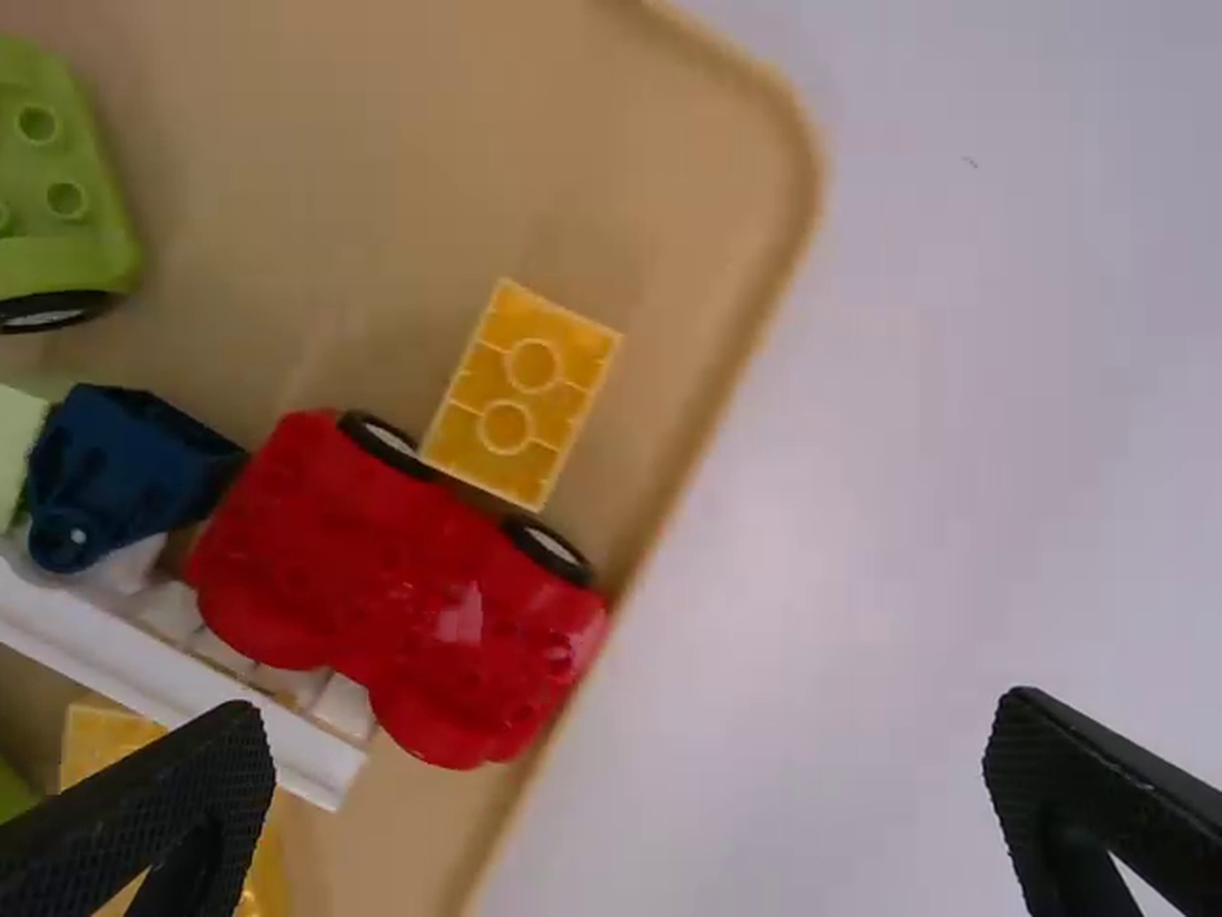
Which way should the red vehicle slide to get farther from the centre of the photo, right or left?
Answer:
left
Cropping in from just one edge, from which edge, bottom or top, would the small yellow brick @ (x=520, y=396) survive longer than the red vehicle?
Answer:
bottom
